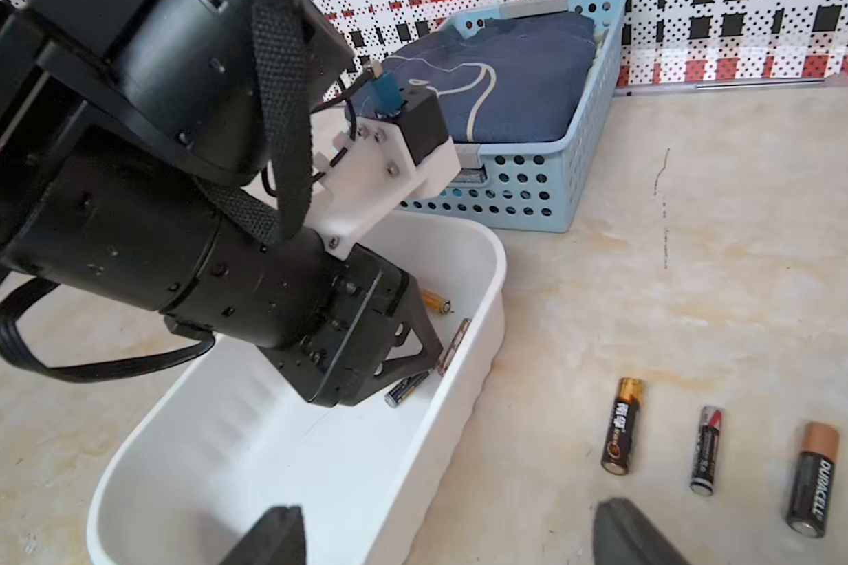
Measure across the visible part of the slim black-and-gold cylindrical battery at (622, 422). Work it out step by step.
Physical size ~ 5.2 cm
Edge pixels: (613, 473), (631, 378)
Size in pixels = sqrt((631 - 613)**2 + (473 - 378)**2) = 97 px
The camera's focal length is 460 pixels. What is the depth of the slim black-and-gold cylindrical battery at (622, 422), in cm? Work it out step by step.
Distance = focal length * physical size / size in pixels = 460 * 5.2 / 97 = 24.7 cm
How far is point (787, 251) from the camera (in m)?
0.316
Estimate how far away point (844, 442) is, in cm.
22.9
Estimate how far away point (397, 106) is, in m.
0.229
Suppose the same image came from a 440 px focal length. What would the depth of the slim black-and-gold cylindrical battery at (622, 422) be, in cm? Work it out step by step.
Distance = focal length * physical size / size in pixels = 440 * 5.2 / 97 = 23.6 cm
